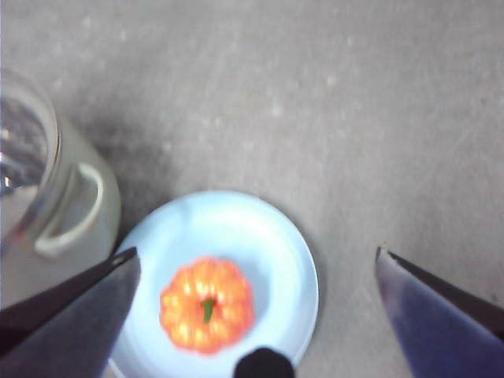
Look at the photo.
Distance, please: fingertips to the handle at column 94, row 211. Reply in plain English.
17.5cm from the fingertips.
Along the gripper's pointing direction, how far is the fingertip plane from the pumpkin at column 207, row 305? Reply in plain English.
Roughly 11.4cm ahead of the tips.
For the fingers to point straight at the pumpkin at column 207, row 305, how much horizontal and vertical travel is needed? Reply in plain English.
4.0cm left and 11.7cm down to line up with the pumpkin at column 207, row 305.
